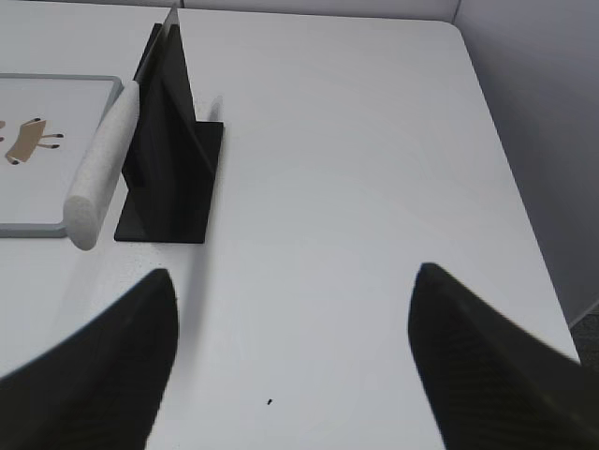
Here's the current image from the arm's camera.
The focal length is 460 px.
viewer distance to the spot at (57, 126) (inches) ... 18.9
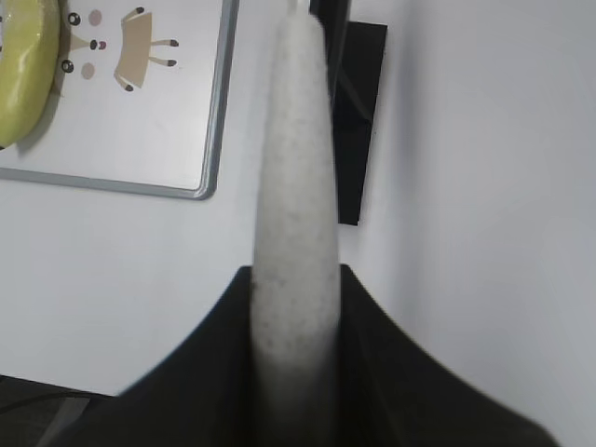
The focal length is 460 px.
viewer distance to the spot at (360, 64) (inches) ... 13.8
